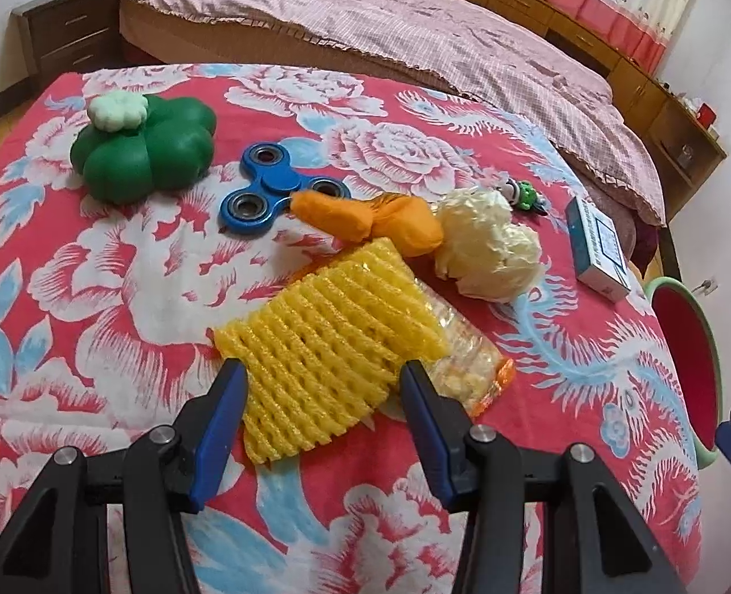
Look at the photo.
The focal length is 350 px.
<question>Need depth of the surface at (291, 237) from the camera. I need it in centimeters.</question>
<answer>about 17.3 cm</answer>
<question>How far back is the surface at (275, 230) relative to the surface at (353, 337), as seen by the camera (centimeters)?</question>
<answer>about 5.4 cm</answer>
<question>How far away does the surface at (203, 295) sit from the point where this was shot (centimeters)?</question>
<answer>about 14.4 cm</answer>
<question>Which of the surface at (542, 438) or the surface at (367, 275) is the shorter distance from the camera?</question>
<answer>the surface at (367, 275)</answer>
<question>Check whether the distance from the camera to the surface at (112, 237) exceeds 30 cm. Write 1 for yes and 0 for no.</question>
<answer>0</answer>
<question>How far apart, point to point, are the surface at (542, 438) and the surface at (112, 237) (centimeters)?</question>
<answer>about 24.3 cm</answer>
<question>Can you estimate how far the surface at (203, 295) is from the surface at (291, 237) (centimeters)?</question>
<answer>about 5.4 cm</answer>
